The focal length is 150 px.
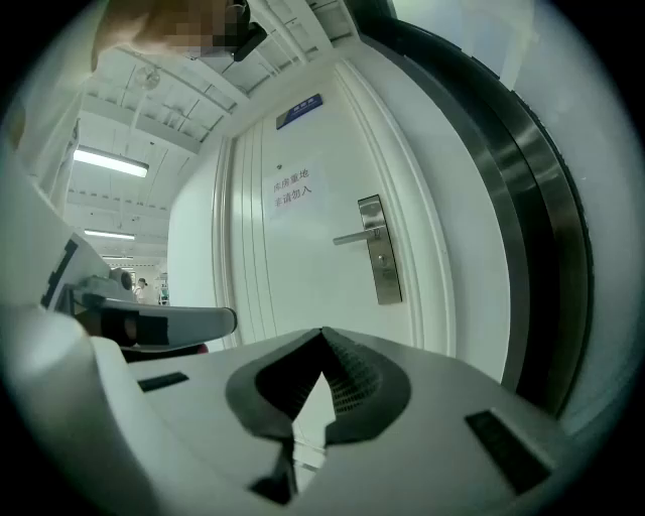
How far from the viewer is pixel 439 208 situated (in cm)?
35.5

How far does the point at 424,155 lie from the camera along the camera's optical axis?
0.37 meters

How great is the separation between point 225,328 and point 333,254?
0.43 m

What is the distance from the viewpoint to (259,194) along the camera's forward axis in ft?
2.30

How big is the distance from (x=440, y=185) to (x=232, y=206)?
39.11 inches

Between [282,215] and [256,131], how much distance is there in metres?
0.72

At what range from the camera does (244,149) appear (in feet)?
2.71

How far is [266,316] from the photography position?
2.061 feet

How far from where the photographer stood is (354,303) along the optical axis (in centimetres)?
46.5

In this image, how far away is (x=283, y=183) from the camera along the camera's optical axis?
0.63m

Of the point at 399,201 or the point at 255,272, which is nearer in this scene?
the point at 399,201

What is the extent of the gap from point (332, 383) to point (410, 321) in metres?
0.38

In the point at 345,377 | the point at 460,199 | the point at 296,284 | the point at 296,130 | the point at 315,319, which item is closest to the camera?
the point at 345,377

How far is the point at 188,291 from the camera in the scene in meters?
0.95

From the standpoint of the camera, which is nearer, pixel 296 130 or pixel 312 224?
pixel 312 224

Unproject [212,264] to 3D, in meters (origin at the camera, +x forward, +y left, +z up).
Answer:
(0.759, 0.633, -0.052)

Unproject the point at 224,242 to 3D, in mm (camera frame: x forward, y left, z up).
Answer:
(767, 553, 73)

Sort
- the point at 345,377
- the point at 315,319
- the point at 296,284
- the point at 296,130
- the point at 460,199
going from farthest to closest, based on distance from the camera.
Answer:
the point at 296,130, the point at 296,284, the point at 315,319, the point at 460,199, the point at 345,377

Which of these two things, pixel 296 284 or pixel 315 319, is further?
pixel 296 284

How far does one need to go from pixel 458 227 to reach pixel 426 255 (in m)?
0.13

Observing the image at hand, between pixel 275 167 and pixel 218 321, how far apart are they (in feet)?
2.48

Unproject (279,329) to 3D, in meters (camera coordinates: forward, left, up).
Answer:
(0.593, 0.182, -0.310)

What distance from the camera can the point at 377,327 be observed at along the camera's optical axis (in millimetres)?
425
